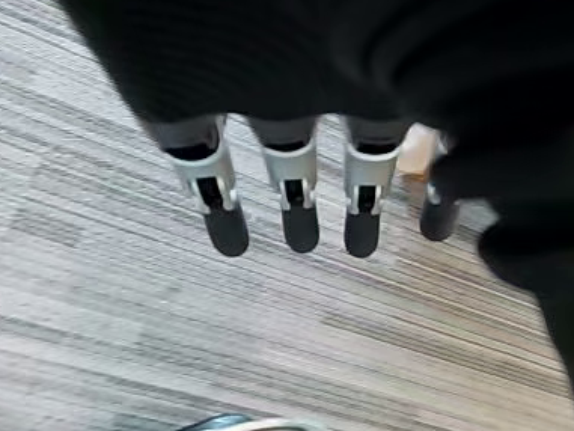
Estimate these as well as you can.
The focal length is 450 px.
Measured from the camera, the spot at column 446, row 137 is 7 cm away.
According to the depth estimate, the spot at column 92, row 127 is 51 cm from the camera.
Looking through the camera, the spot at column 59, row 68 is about 52 cm away.
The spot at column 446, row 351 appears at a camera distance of 57 cm.
